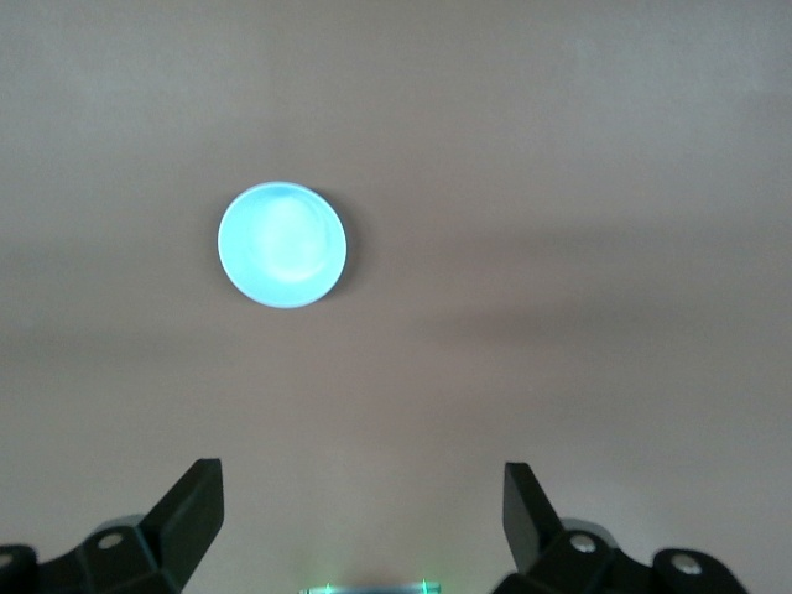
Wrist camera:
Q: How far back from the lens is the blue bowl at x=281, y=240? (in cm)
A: 49.3 centimetres.
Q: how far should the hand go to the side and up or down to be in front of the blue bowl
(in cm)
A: That's 10.7 centimetres left and 8.1 centimetres up.
